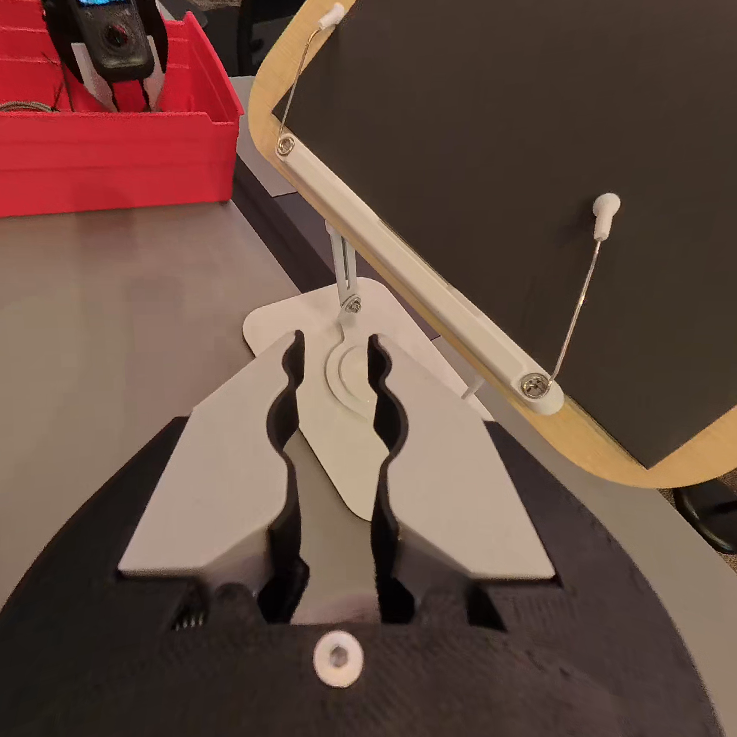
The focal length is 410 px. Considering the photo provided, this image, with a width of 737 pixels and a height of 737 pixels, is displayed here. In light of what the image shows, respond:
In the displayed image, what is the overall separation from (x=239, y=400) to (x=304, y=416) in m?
0.246

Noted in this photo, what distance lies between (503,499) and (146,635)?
6.1cm

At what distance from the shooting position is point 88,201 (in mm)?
390

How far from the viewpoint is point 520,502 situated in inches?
3.00

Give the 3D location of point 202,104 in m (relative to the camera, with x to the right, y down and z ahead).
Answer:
(-0.204, -0.321, 0.490)

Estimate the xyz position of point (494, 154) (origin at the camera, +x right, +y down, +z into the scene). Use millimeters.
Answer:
(63, -109, 217)

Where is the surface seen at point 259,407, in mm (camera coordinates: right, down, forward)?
(-26, 9, 95)

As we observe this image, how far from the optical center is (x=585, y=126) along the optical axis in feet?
0.674

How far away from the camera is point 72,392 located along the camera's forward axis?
30.0cm

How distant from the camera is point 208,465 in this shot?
78mm

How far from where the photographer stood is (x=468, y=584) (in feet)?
0.207

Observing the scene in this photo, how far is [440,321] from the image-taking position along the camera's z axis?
0.730 ft

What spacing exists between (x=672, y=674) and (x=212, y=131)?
466 millimetres

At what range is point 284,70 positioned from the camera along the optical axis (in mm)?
264

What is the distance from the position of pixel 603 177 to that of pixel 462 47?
0.104 metres

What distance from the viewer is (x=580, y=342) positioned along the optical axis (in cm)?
19.8

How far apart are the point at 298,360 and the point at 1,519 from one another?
0.884ft

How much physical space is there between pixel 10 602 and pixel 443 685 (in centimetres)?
6.1
